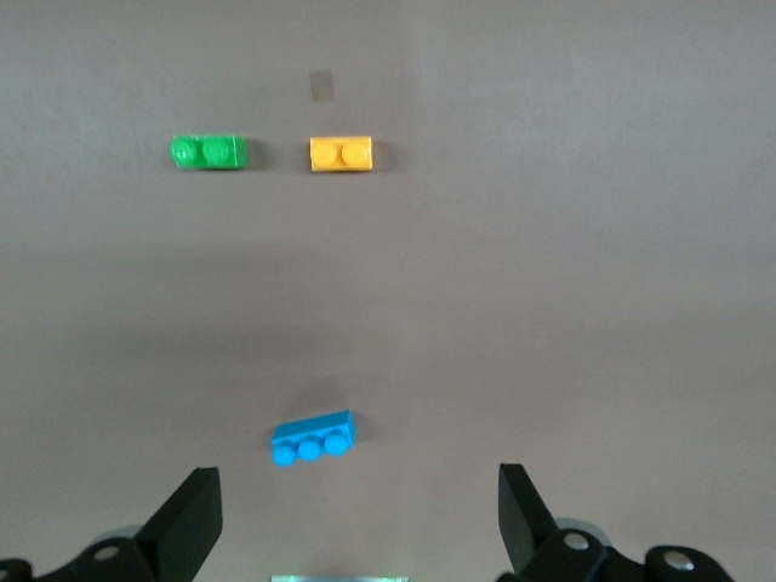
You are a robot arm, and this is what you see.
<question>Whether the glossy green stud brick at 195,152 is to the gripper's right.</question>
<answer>no</answer>
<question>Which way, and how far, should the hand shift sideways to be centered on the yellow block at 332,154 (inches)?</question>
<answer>Just about 1.9 inches left.</answer>
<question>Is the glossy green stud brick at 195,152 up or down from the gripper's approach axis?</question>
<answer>Shift up.</answer>
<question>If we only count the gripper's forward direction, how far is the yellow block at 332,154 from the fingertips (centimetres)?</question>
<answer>I'd say 31.8 centimetres.</answer>
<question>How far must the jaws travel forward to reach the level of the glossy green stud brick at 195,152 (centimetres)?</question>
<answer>Still 32.2 centimetres.</answer>
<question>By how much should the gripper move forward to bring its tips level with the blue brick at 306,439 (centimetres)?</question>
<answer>That'd be 37.9 centimetres.</answer>
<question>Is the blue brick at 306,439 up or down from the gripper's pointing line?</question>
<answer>Move the gripper down.</answer>
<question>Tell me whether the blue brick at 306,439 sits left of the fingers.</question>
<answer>yes</answer>
